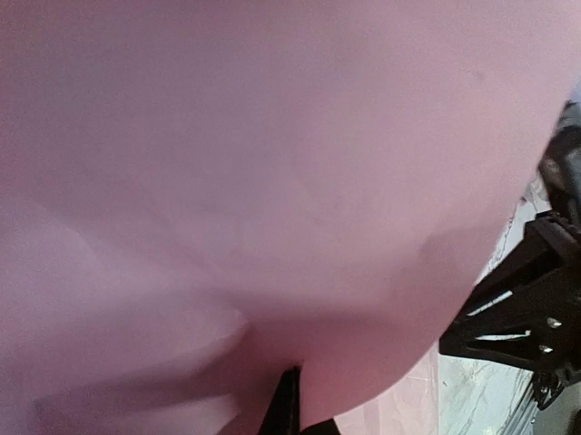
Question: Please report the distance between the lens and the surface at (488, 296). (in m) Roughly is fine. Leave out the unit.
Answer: 0.14

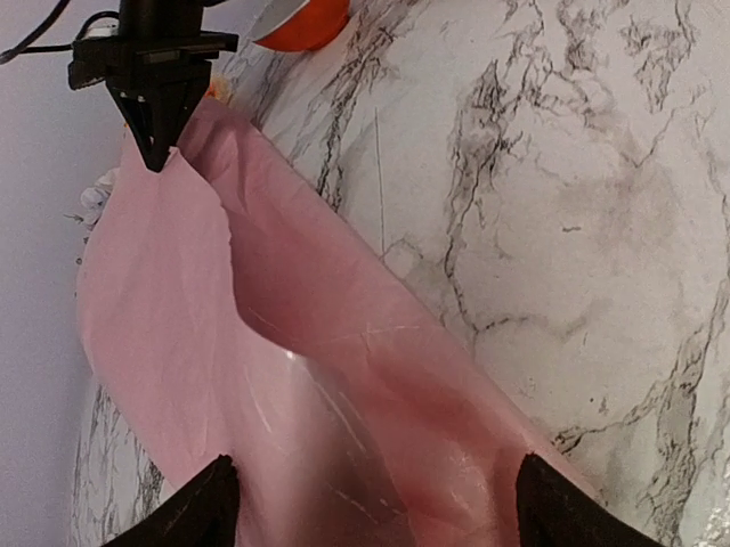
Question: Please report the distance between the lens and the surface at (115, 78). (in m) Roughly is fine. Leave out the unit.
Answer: 0.16

